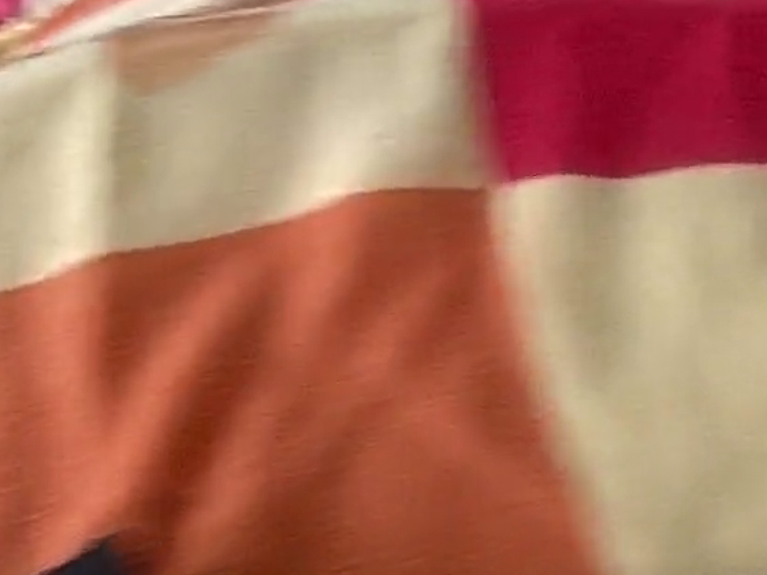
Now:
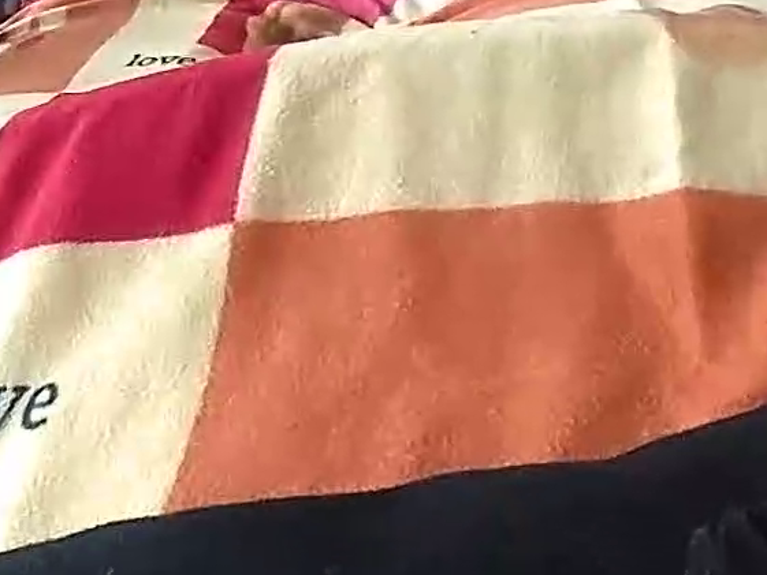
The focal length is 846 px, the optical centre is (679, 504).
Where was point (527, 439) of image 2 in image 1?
out of view
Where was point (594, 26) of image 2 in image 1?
[37, 71]
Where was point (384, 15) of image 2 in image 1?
[15, 15]
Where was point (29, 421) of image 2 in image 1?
out of view
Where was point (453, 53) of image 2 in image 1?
out of view
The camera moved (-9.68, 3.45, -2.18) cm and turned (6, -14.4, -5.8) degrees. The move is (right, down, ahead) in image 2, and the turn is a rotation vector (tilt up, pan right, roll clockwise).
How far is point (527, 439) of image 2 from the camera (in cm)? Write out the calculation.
Same point in image 1: out of view, so can't triangulate
Depth by eye ≈ 19.1 cm
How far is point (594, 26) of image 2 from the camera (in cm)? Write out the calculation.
Same point in image 1: (37, 71)
Lens distortion: too large to triangulate
Depth by eye ≈ 23.9 cm
